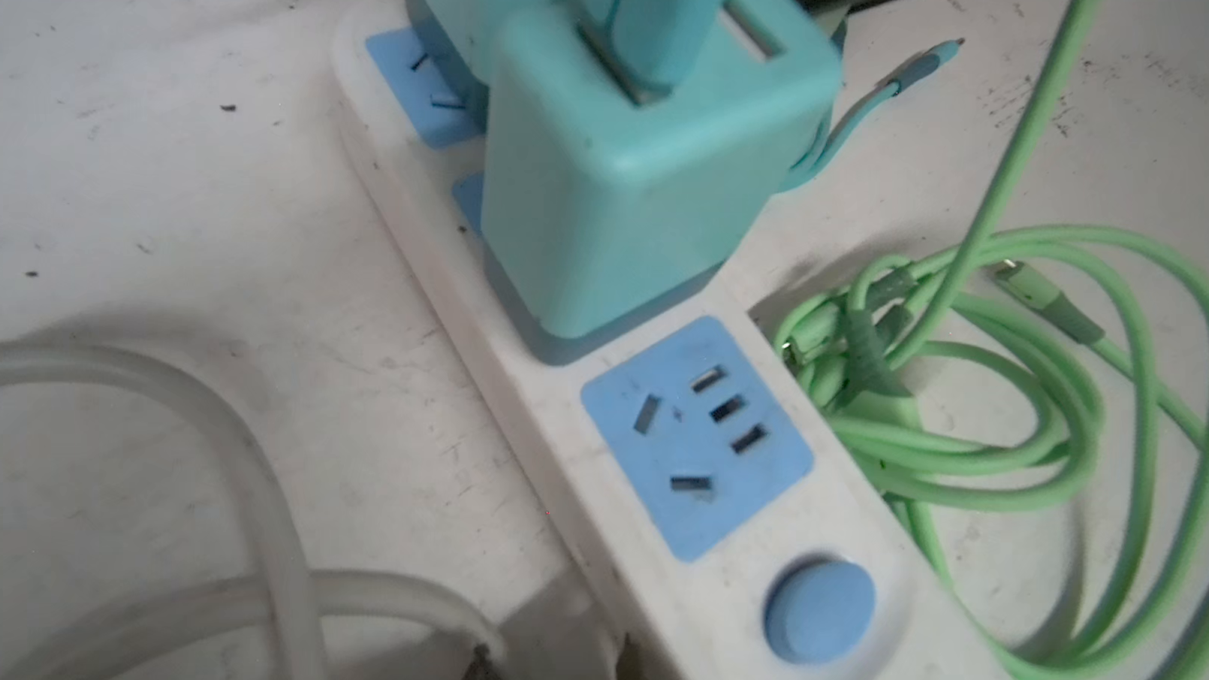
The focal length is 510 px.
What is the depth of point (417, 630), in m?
0.10
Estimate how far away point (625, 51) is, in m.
0.06
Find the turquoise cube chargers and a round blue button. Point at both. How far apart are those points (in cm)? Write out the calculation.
Turquoise cube chargers: at (639, 187), depth: about 6.3 cm
Round blue button: at (819, 609), depth: about 8.1 cm
Difference in the image plane: about 6.5 cm
Depth difference = 8.1 - 6.3 = 1.8 cm
Straight-line distance = sqrt(difference in the image plane^2 + depth difference^2) = sqrt(6.5^2 + 1.8^2) = 6.7 cm
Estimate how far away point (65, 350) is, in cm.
10.8
